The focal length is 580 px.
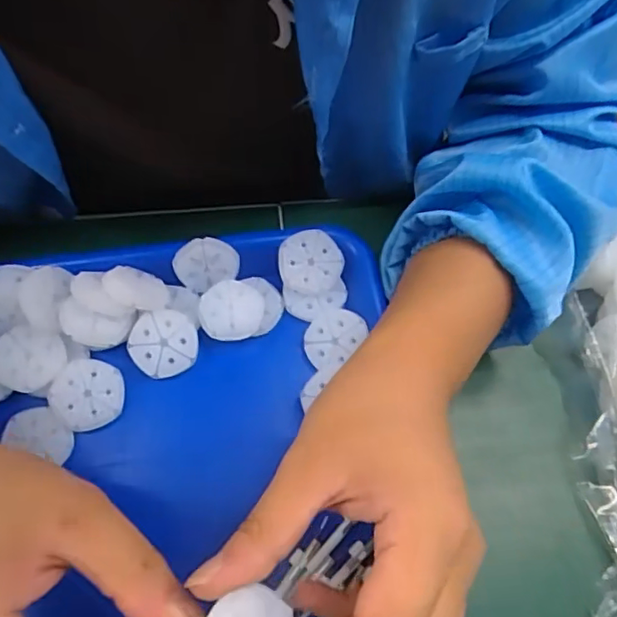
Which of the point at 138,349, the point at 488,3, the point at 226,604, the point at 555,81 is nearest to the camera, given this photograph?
the point at 226,604

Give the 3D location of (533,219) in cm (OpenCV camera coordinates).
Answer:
(11.4, -4.5, 29.1)

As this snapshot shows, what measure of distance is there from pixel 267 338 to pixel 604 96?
0.759 feet

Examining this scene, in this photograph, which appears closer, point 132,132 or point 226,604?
point 226,604

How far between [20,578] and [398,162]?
0.950 ft

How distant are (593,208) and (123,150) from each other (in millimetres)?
271

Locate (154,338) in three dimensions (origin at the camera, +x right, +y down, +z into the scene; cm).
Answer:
(-8.9, 1.7, 33.0)

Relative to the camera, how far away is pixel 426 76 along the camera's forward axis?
30.5cm

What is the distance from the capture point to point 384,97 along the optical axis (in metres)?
0.30

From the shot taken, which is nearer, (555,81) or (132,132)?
(555,81)

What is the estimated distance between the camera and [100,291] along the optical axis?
323mm

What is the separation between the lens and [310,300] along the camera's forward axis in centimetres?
35.1

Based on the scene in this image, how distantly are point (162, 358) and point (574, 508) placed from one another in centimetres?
24.4

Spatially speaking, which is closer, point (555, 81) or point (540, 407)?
point (555, 81)

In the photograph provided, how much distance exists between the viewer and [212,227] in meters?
0.40

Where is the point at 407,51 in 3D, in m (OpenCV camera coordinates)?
(0.048, -0.126, 0.281)

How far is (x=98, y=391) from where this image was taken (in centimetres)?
32.1

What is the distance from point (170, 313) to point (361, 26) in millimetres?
182

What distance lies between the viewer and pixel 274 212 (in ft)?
1.28

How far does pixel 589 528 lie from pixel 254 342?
212mm

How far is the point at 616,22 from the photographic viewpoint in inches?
11.47

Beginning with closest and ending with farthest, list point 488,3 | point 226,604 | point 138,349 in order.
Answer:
point 226,604 < point 488,3 < point 138,349

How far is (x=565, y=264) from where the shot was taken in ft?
0.94
